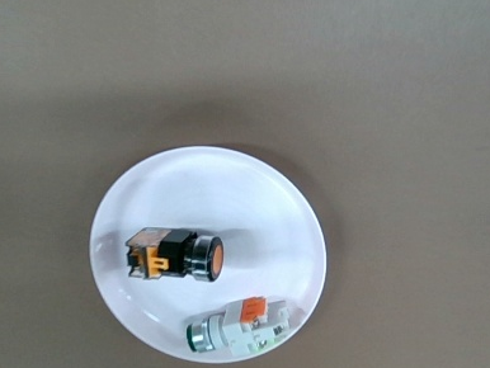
[INFO] breadth of the white plate seen at (220, 190): 18 cm
